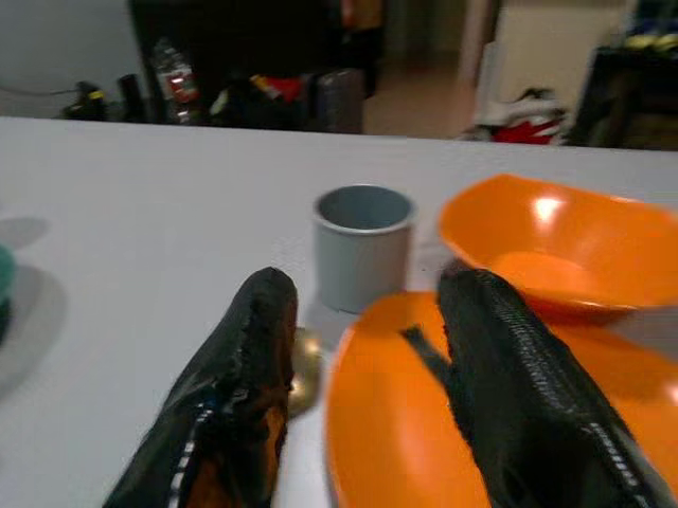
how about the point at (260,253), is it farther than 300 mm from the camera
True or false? True.
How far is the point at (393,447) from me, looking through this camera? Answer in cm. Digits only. 24.5
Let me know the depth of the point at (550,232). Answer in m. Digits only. 0.398
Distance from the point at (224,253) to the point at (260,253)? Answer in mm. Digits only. 36
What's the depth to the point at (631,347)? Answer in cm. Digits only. 29.4
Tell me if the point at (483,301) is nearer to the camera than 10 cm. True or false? True.
